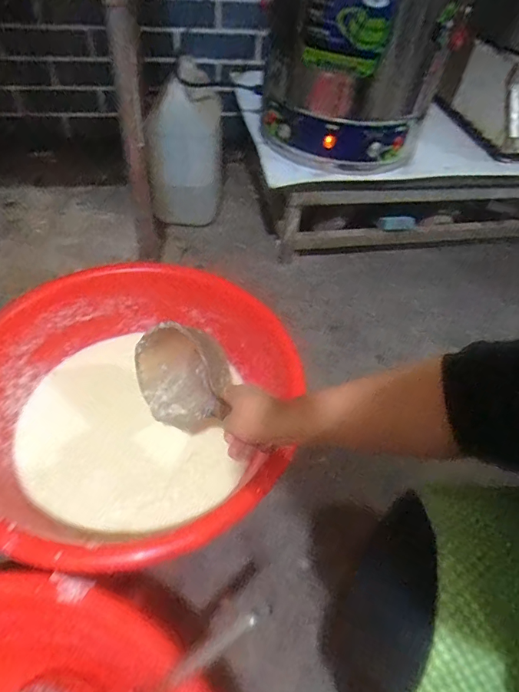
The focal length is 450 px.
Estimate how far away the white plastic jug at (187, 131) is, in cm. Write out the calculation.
Opposite edges: (183, 55), (183, 225)
Actual size ≈ 41.6 cm
Apparent size = 225 − 55 = 170 px
Depth = focal length × actual size ÷ apparent size = 450 × 41.6 ÷ 170 = 110.1 cm
